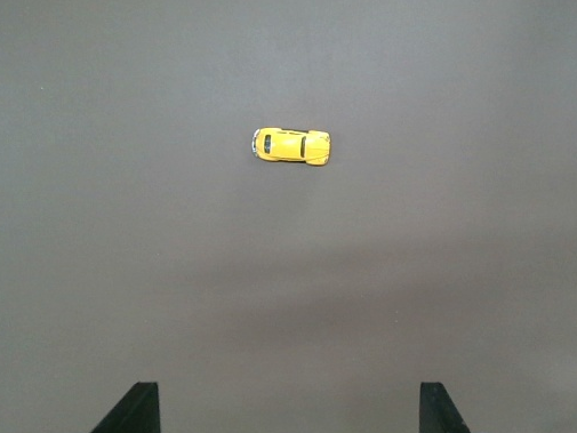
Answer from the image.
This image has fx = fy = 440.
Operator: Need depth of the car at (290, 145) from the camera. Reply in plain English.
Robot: The z-distance from the camera to the car at (290, 145) is 63 centimeters.
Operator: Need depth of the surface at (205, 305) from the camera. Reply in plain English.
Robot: The z-distance from the camera to the surface at (205, 305) is 69 centimeters.
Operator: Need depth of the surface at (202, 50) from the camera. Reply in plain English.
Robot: The z-distance from the camera to the surface at (202, 50) is 62 centimeters.
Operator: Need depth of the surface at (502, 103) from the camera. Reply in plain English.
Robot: The z-distance from the camera to the surface at (502, 103) is 62 centimeters.
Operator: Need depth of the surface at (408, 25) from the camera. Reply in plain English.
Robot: The z-distance from the camera to the surface at (408, 25) is 60 centimeters.
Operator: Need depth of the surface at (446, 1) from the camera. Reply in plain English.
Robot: The z-distance from the camera to the surface at (446, 1) is 59 centimeters.
